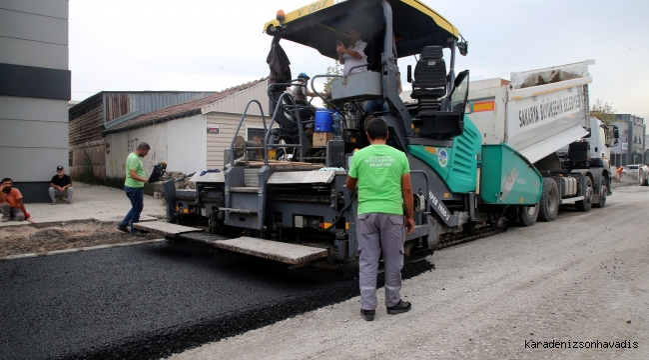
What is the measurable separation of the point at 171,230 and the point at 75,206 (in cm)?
774

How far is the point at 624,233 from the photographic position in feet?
25.0

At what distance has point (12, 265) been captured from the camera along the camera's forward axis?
5578 mm

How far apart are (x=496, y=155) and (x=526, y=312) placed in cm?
376

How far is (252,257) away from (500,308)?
323 centimetres

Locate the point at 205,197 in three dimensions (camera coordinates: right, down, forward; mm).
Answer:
(-1607, 235, 6039)

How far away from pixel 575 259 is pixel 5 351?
19.6 feet

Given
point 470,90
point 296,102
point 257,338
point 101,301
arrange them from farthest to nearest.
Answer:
1. point 470,90
2. point 296,102
3. point 101,301
4. point 257,338

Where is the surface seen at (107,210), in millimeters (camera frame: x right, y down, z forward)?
(-5338, 749, 11023)

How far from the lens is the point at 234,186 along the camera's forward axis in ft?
17.3

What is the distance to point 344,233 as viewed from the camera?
14.3 ft

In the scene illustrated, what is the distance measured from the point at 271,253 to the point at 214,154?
9992 millimetres

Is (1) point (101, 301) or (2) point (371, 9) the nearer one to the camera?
(1) point (101, 301)

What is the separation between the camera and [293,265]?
4082 mm

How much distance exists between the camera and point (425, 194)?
515 cm

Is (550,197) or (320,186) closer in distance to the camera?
(320,186)

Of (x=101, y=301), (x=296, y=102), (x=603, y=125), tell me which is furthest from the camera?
(x=603, y=125)

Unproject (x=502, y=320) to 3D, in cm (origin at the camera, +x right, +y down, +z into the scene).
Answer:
(141, 111, 356)

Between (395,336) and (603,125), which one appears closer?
(395,336)

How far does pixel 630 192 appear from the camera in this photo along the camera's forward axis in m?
18.7

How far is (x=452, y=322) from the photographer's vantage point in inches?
139

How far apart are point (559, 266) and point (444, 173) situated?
1.74m

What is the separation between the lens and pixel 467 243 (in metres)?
7.09
